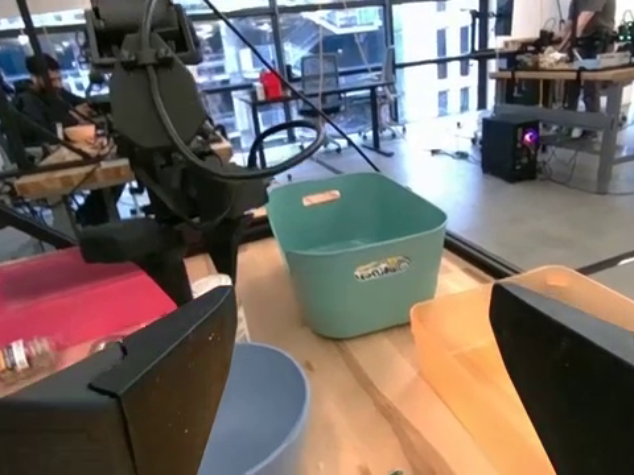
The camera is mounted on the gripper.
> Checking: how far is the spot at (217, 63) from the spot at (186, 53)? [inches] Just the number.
177.1
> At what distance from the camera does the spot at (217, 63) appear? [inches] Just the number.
174.8
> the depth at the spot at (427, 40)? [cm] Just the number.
480.3
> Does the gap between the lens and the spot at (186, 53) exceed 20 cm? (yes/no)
Yes.
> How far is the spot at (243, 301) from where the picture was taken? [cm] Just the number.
59.3
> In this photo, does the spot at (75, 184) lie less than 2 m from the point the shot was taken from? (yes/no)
Yes.
